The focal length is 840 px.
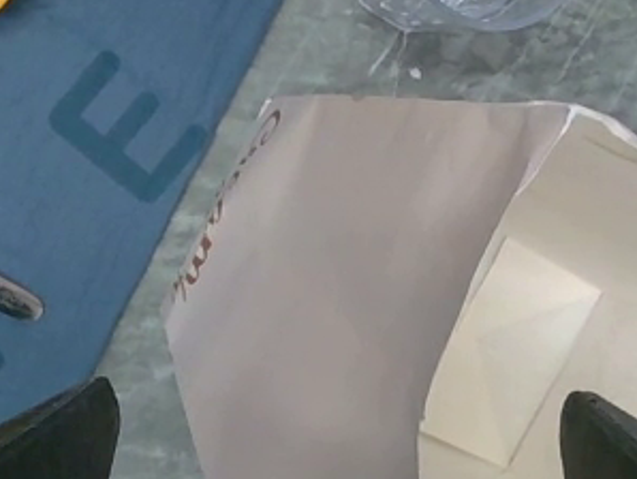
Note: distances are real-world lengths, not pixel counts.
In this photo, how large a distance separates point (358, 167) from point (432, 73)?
0.20 meters

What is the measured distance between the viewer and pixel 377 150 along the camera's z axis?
0.22 m

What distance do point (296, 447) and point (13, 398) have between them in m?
0.23

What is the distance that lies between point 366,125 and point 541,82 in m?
0.22

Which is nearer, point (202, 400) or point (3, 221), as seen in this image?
point (202, 400)

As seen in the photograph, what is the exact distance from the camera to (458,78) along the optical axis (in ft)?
1.36

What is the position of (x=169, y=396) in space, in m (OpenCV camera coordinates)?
(-0.070, 0.075, 0.396)

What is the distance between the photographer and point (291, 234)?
0.829 ft

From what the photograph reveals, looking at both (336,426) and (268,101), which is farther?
(268,101)

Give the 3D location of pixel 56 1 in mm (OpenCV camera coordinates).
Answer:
(-108, -98, 361)

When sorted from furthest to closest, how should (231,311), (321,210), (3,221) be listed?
1. (3,221)
2. (231,311)
3. (321,210)

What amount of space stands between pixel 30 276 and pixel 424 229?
9.64 inches

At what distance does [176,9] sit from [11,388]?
0.18 m

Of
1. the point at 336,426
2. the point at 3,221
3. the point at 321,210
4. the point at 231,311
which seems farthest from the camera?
the point at 3,221

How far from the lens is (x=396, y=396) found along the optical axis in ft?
0.51

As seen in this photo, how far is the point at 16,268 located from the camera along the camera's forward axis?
369mm

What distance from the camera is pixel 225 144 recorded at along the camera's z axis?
1.275 feet

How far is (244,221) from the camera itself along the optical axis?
30.5 centimetres

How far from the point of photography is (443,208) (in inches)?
6.76

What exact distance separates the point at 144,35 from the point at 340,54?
8.9 centimetres

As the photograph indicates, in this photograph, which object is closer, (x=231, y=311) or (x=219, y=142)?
(x=231, y=311)

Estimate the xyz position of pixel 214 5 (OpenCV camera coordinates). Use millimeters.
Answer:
(-45, -102, 378)

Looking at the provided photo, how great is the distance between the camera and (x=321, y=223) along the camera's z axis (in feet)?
0.77
